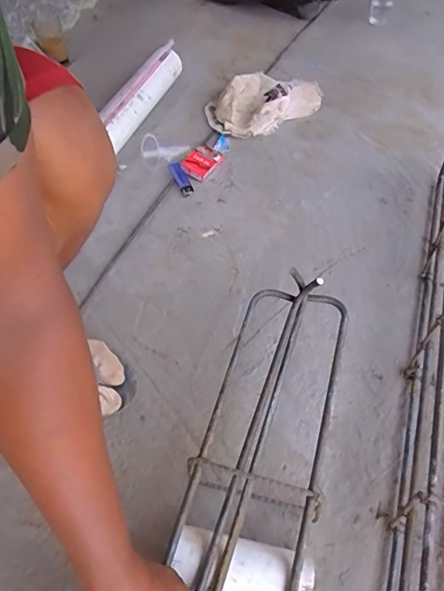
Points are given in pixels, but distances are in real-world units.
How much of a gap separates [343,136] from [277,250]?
45.6 centimetres

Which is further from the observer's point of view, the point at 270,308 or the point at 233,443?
the point at 270,308

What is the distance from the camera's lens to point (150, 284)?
831mm

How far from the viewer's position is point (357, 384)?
0.71 metres

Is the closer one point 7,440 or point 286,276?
point 7,440

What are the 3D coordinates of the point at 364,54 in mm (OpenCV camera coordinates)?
(434, -736, 1428)

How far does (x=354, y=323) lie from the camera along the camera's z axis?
767 millimetres

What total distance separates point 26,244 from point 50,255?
0.02 m

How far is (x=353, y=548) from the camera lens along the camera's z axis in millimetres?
564

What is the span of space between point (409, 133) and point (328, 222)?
441 mm

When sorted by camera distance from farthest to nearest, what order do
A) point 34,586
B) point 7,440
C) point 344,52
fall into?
point 344,52 → point 34,586 → point 7,440

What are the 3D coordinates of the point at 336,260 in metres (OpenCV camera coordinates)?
(0.209, -0.064, 0.855)

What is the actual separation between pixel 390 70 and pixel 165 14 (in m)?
0.84

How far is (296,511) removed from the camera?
574mm

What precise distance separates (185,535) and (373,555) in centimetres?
23.3

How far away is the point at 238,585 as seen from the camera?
476mm

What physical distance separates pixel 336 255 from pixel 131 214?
1.352 feet

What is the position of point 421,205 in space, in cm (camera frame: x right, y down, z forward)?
(41.0, -18.6, 96.0)

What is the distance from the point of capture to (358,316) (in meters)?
0.78

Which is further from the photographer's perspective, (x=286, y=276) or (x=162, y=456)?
(x=286, y=276)

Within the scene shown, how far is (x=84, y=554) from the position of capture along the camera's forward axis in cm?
35.8

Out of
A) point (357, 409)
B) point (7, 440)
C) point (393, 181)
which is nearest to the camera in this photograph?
point (7, 440)

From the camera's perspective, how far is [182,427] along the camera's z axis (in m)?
0.66
